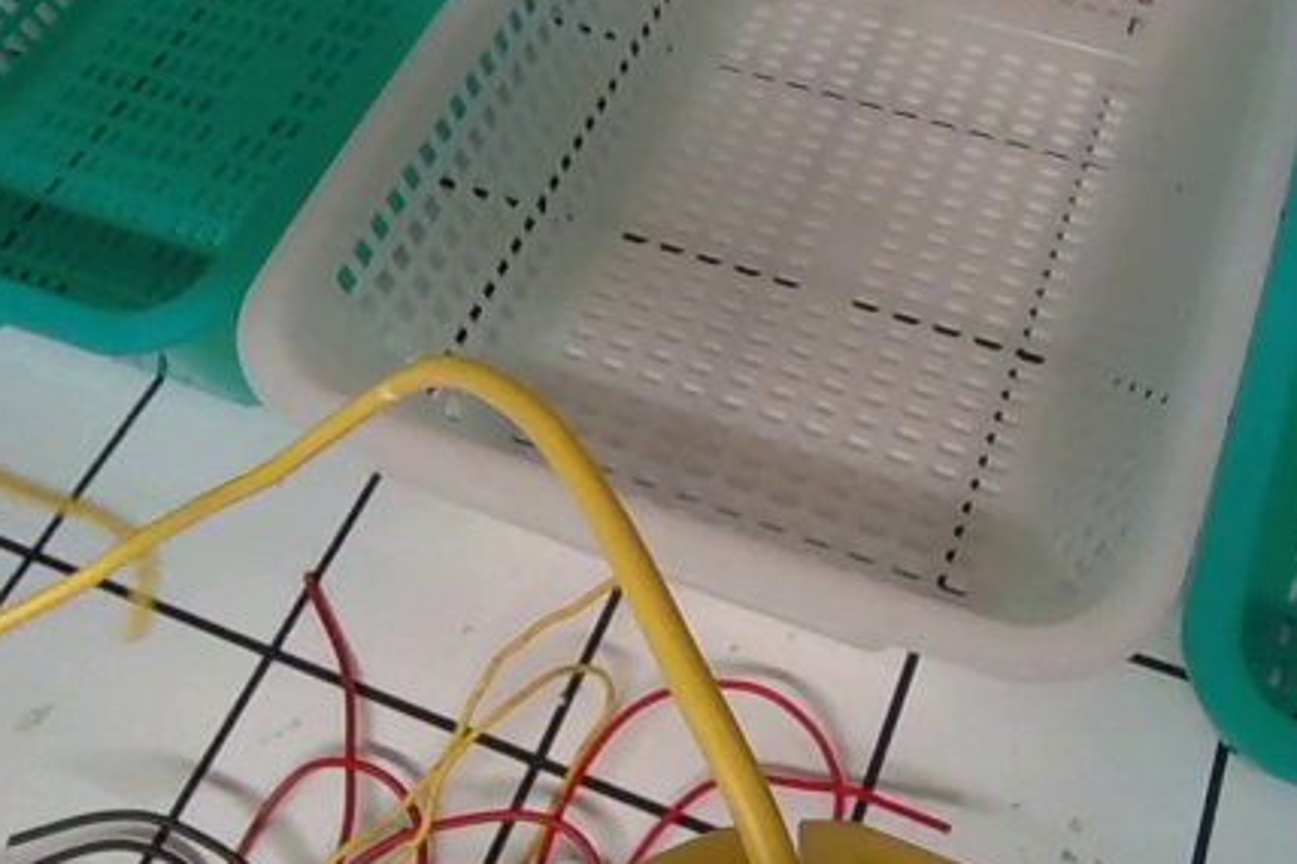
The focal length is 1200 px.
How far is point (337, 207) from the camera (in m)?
0.354
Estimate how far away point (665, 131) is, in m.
0.494
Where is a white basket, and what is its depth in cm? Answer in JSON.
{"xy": [840, 137], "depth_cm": 49.2}
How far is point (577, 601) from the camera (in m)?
0.403
